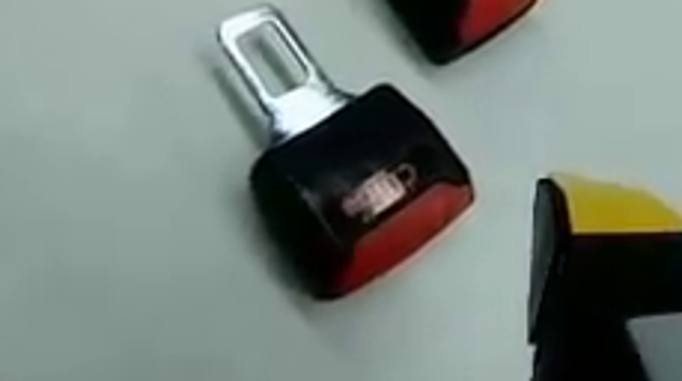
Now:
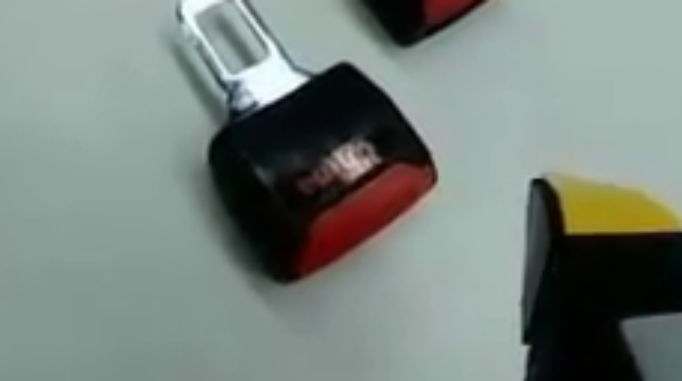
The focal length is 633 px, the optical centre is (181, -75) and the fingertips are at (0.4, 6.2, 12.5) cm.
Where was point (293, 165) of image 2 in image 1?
[337, 187]
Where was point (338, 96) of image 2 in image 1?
[378, 119]
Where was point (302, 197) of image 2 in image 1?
[346, 219]
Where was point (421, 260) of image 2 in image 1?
[456, 275]
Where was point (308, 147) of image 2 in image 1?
[350, 169]
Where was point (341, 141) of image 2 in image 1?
[383, 163]
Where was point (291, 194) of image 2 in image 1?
[336, 216]
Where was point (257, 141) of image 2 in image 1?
[301, 164]
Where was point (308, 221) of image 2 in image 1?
[352, 241]
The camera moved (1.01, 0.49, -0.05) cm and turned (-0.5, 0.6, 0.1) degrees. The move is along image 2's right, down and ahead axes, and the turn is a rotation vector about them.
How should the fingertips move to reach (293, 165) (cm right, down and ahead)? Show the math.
Match in image 1: (337, 187)
Lens distortion: too large to triangulate
Depth by eye: about 15.6 cm
Right of the camera: about 2.9 cm
Down from the camera: about 6.3 cm
Offset = (right, down, depth) - fingertips = (2.9, 6.3, 15.6) - (0.4, 6.2, 12.5) = (2.5, 0.1, 3.1) cm
If I closed now, would that point be between the fingertips? no
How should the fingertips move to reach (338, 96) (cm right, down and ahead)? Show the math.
Match in image 1: (378, 119)
Lens distortion: too large to triangulate
Depth by eye: about 16.9 cm
Right of the camera: about 4.4 cm
Down from the camera: about 4.8 cm
Offset = (right, down, depth) - fingertips = (4.4, 4.8, 16.9) - (0.4, 6.2, 12.5) = (4.0, -1.4, 4.4) cm
If I closed now, would that point be between the fingertips? no
